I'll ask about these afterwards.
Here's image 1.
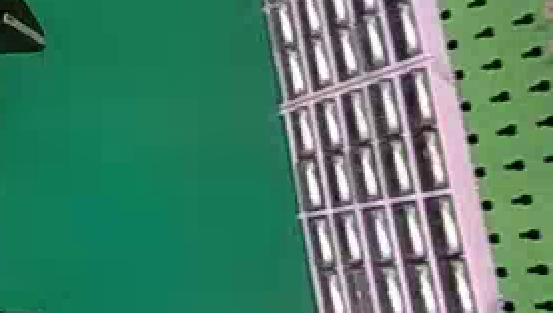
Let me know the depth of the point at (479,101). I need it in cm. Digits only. 67.1
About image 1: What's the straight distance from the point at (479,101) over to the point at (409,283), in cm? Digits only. 29.8
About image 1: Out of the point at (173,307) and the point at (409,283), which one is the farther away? point at (409,283)
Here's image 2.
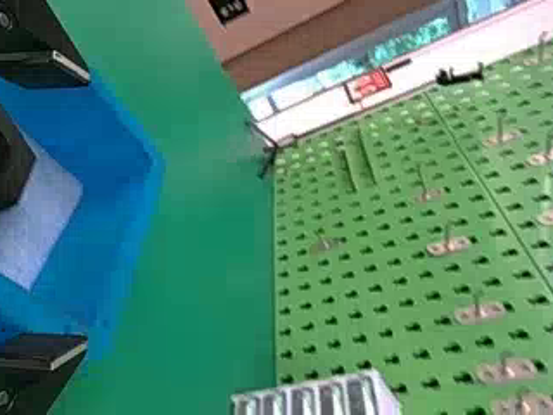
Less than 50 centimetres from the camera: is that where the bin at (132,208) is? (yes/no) Yes
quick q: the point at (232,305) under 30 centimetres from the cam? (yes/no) No
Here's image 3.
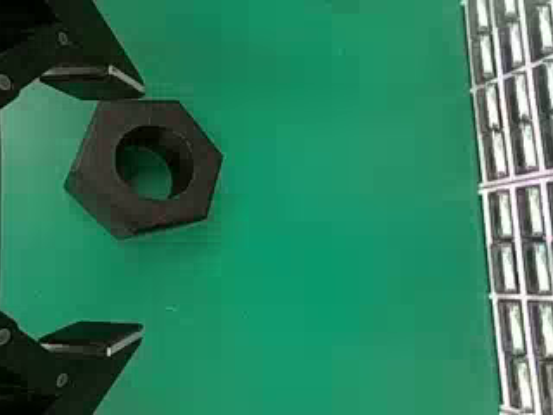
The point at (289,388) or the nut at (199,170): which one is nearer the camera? nut at (199,170)
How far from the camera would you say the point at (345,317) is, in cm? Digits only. 38.3
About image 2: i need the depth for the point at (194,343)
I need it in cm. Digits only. 51.7
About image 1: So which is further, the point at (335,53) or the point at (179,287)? point at (335,53)
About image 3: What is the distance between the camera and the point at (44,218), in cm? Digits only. 26.4
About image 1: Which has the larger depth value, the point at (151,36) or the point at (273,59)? point at (273,59)
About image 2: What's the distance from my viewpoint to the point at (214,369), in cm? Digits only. 53.9
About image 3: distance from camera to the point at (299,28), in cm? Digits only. 40.4
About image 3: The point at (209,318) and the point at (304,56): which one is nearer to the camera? point at (209,318)
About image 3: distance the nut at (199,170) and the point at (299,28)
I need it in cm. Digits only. 23.1
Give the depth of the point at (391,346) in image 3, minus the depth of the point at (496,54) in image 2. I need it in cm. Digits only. -83.8
